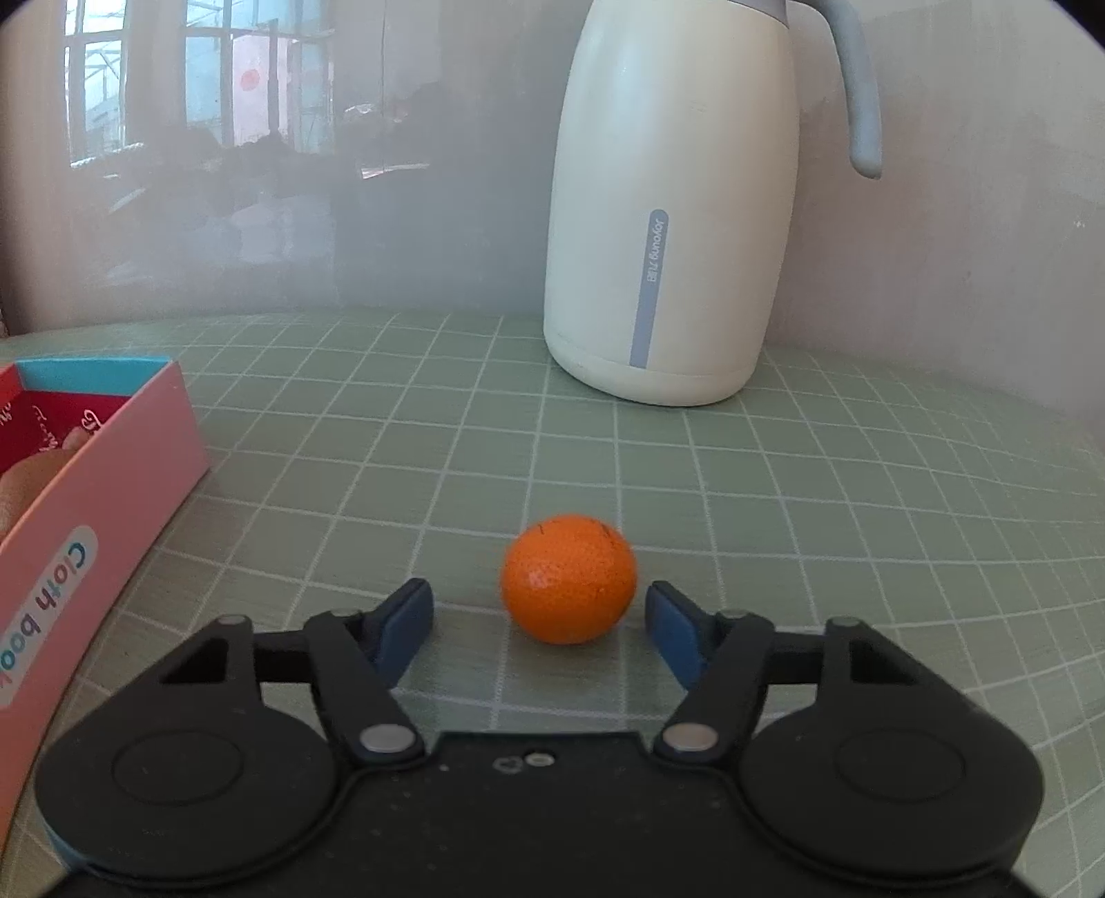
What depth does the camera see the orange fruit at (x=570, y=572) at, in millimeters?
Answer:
Roughly 132 millimeters.
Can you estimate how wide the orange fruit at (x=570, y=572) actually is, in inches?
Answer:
My estimate is 1.5 inches.
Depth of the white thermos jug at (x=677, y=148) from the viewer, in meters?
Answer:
0.182 meters from the camera.
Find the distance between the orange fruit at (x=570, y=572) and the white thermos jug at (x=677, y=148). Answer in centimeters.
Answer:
approx 17.8 centimeters
